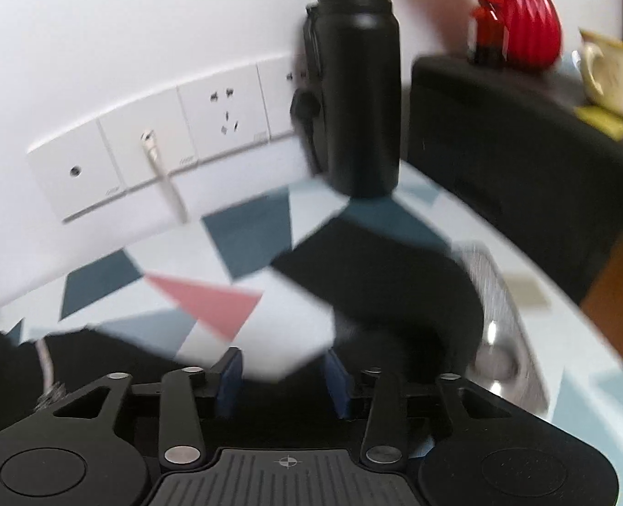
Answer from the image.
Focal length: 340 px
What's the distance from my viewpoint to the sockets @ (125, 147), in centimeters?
29.4 cm.
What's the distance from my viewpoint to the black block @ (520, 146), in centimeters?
27.2 cm.
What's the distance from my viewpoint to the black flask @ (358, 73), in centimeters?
27.7 cm.
